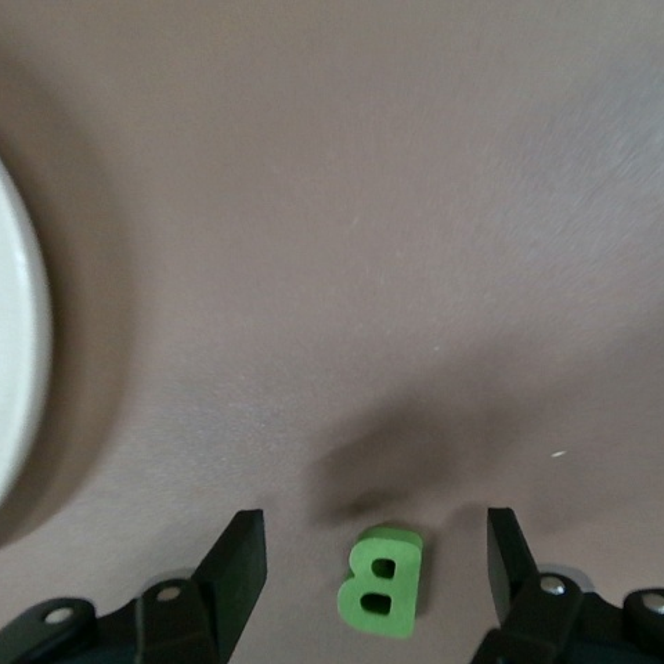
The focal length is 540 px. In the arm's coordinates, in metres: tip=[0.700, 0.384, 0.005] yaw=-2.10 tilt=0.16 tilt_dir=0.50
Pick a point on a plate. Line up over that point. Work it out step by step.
Plate: pixel (6, 277)
Spot straight below the gripper: (379, 518)
Error right in the image ≈ -0.117 m
Error up in the image ≈ 0.079 m
Image right, in the arm's axes = (cos(yaw), sin(yaw)) = (cos(-2.10), sin(-2.10)) = (-0.505, -0.863)
Image up, in the arm's axes = (-sin(yaw), cos(yaw)) = (0.863, -0.505)
Move = error right · image right + error up · image up = -0.117 · (-0.505, -0.863) + 0.079 · (0.863, -0.505) = (0.127, 0.061) m
New position = tip + move = (0.700, 0.384) + (0.127, 0.061) = (0.827, 0.445) m
Distance to move = √(0.127² + 0.061²) = 0.141 m
Lined up before moving (within 0.02 m)? 0.141 ≥ 0.02, so no
